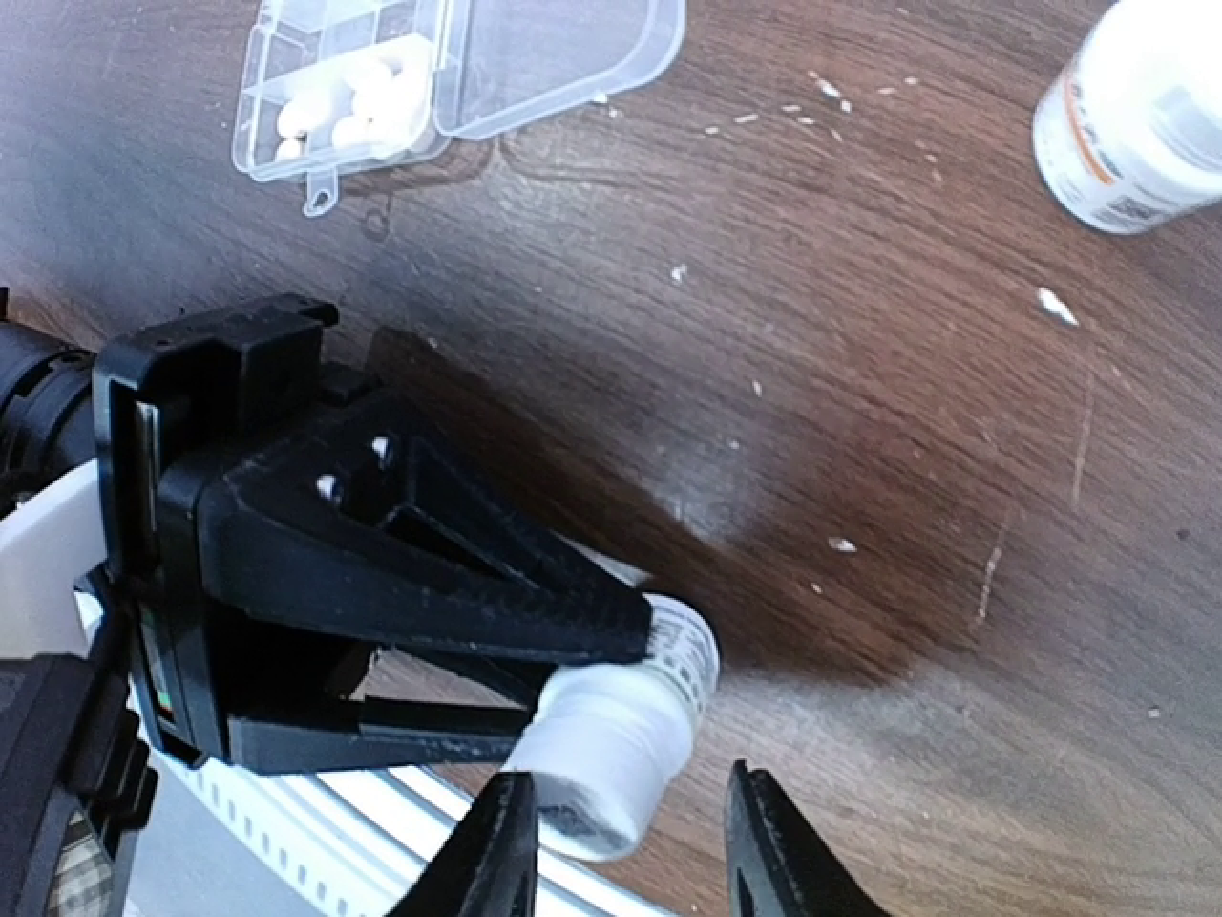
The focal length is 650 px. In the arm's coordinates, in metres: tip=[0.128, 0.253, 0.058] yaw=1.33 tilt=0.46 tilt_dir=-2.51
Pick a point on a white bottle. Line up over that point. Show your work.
White bottle: pixel (1127, 132)
Going straight down, the gripper lands at: (630, 801)
Offset right in the picture ≈ 0.073 m
Offset up in the picture ≈ 0.100 m
Picture right, in the arm's axes = (cos(yaw), sin(yaw)) = (cos(1.33), sin(1.33)) = (0.238, 0.971)
Picture up, in the arm's axes = (-sin(yaw), cos(yaw)) = (-0.971, 0.238)
Move = offset right * picture right + offset up * picture up = 0.073 * (0.238, 0.971) + 0.100 * (-0.971, 0.238) = (-0.080, 0.095) m
New position = tip + move = (0.128, 0.253) + (-0.080, 0.095) = (0.048, 0.348) m
Distance to move = sqrt((-0.080)^2 + 0.095^2) = 0.124 m
Lined up before the move (within 0.02 m)? 0.124 >= 0.02, so no
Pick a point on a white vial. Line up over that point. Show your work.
White vial: pixel (604, 746)
Going straight down, the gripper lands at: (630, 801)
Offset right in the picture ≈ -0.006 m
Offset up in the picture ≈ 0.008 m
Picture right, in the arm's axes = (cos(yaw), sin(yaw)) = (cos(1.33), sin(1.33)) = (0.238, 0.971)
Picture up, in the arm's axes = (-sin(yaw), cos(yaw)) = (-0.971, 0.238)
Move = offset right * picture right + offset up * picture up = -0.006 * (0.238, 0.971) + 0.008 * (-0.971, 0.238) = (-0.009, -0.004) m
New position = tip + move = (0.128, 0.253) + (-0.009, -0.004) = (0.119, 0.249) m
Distance to move = sqrt((-0.009)^2 + (-0.004)^2) = 0.010 m
Lined up before the move (within 0.02 m)? 0.010 < 0.02, so yes
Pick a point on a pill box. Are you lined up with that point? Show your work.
Pill box: pixel (510, 62)
Going straight down, the gripper lands at: (630, 801)
Offset right in the picture ≈ -0.043 m
Offset up in the picture ≈ 0.141 m
Picture right, in the arm's axes = (cos(yaw), sin(yaw)) = (cos(1.33), sin(1.33)) = (0.238, 0.971)
Picture up, in the arm's axes = (-sin(yaw), cos(yaw)) = (-0.971, 0.238)
Move = offset right * picture right + offset up * picture up = -0.043 * (0.238, 0.971) + 0.141 * (-0.971, 0.238) = (-0.147, -0.008) m
New position = tip + move = (0.128, 0.253) + (-0.147, -0.008) = (-0.019, 0.245) m
Distance to move = sqrt((-0.147)^2 + (-0.008)^2) = 0.147 m
Lined up (within 0.02 m)? 0.147 >= 0.02, so no
